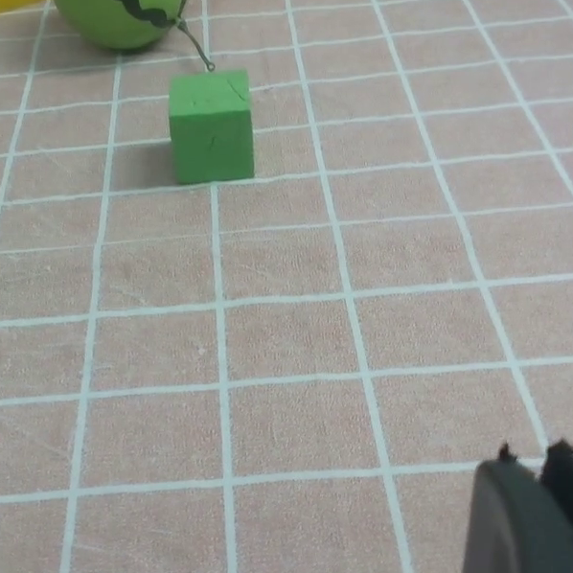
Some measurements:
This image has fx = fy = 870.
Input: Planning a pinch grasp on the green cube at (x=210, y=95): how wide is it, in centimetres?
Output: 4
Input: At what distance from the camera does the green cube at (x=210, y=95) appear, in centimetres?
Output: 37
